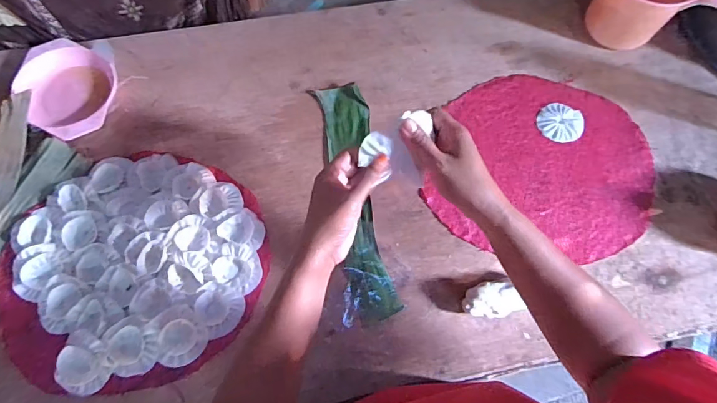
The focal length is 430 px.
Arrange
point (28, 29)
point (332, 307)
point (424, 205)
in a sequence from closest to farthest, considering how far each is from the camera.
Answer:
1. point (332, 307)
2. point (424, 205)
3. point (28, 29)

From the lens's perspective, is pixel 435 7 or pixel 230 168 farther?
pixel 435 7

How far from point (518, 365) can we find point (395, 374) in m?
0.16

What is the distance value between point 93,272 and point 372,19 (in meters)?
0.59

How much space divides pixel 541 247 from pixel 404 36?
48.1cm

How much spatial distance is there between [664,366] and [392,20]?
2.115ft

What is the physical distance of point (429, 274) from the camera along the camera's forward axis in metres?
0.60

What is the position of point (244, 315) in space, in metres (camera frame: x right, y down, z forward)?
(-0.154, 0.155, 0.576)

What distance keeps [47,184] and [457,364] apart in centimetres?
63.3

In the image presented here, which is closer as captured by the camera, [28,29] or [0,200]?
[0,200]

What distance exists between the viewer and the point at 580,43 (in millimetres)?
738

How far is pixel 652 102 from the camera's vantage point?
0.71m

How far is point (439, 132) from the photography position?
1.504 feet

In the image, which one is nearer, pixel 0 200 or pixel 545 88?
pixel 0 200

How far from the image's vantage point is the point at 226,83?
28.21 inches

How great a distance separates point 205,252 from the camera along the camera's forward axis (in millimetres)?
589

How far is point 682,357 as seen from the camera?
348 mm

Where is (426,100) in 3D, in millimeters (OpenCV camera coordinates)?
(111, -164, 697)

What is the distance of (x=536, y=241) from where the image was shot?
0.43m

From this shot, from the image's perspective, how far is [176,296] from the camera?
555 mm

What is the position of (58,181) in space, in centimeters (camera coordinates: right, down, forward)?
(-44.0, -3.0, 62.7)

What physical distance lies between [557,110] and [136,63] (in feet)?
2.27

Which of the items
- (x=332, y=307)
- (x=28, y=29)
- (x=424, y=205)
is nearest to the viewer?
(x=332, y=307)
